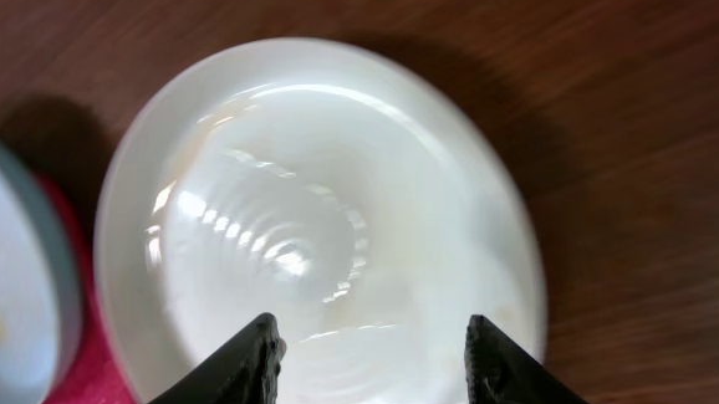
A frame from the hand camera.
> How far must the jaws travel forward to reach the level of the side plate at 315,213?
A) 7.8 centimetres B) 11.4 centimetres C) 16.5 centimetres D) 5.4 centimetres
A) 7.8 centimetres
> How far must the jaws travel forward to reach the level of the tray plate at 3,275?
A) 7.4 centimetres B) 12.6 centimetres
B) 12.6 centimetres
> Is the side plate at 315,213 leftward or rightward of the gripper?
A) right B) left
B) left
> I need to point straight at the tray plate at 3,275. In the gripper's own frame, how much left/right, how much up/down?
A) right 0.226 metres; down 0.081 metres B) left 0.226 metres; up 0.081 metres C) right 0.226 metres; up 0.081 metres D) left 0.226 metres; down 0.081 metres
D) left 0.226 metres; down 0.081 metres
